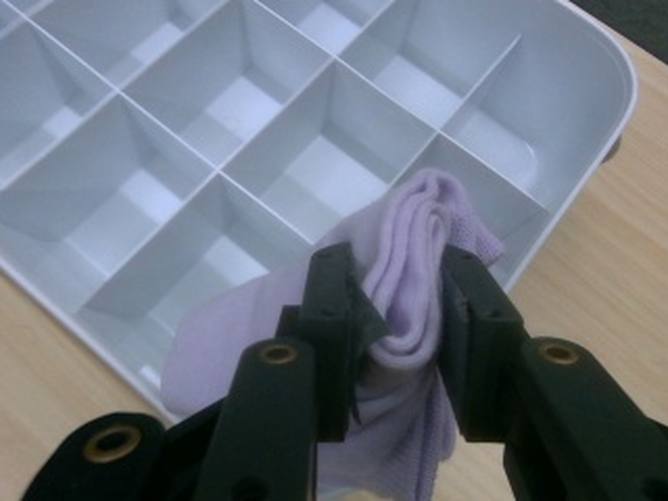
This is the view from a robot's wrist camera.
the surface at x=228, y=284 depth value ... 9.4 inches
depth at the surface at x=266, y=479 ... 1.8 inches
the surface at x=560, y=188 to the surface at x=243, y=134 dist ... 6.8 inches
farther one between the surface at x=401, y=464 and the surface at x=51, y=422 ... the surface at x=51, y=422
